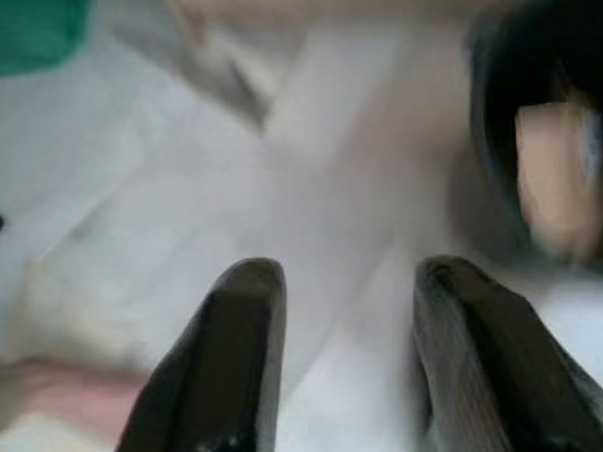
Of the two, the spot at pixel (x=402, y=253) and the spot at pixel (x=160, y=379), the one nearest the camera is the spot at pixel (x=160, y=379).
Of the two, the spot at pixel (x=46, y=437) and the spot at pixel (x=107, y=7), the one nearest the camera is the spot at pixel (x=46, y=437).
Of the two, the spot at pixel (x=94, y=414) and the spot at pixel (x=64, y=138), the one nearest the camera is the spot at pixel (x=94, y=414).
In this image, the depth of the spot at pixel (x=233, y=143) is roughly 72 cm.
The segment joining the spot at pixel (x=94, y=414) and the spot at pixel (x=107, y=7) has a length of 61 cm.
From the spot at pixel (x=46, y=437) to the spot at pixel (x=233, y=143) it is 45 cm.
